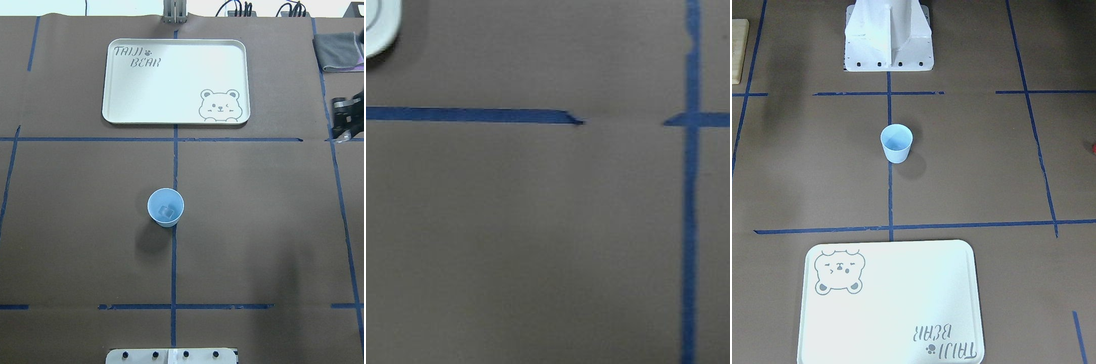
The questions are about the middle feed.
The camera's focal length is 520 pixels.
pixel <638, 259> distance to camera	14.9 inches
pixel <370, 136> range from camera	14.7 inches
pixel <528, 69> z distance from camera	14.5 inches
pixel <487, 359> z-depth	15.1 inches
